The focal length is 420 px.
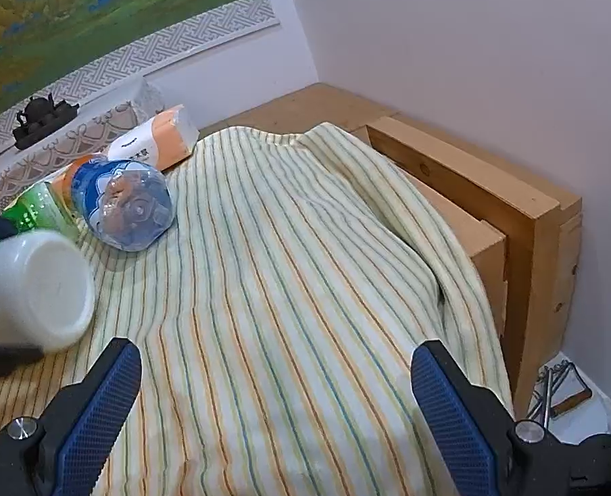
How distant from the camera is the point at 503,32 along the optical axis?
650mm

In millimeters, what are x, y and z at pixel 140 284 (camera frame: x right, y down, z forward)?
(-108, 25, 257)

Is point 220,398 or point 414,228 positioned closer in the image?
point 220,398

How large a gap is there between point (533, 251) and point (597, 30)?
0.49m

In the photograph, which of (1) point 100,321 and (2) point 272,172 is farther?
(2) point 272,172

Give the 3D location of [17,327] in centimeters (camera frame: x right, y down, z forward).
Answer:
(-15.0, 4.4, 17.8)

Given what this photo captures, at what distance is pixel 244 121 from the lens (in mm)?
1634

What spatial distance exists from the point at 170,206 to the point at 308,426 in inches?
8.05

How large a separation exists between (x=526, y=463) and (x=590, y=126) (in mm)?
706

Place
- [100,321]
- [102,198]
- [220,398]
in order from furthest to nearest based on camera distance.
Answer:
[102,198], [100,321], [220,398]

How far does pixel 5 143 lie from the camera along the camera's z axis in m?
1.44

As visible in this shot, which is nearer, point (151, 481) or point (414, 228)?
point (151, 481)

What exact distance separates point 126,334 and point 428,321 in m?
0.16

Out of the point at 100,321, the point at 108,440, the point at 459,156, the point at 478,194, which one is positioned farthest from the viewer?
the point at 459,156

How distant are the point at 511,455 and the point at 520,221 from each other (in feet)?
0.67

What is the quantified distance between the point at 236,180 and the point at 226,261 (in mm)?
109

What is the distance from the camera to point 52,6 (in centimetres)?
124.1

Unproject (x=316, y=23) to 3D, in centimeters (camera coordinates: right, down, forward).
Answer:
(5.7, -88.7, 148.5)

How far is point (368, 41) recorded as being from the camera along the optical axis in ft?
3.86

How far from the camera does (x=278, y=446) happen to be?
0.441ft

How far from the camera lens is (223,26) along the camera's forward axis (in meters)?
1.54

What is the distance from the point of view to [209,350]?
0.18 m

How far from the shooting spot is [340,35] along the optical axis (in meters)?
1.34
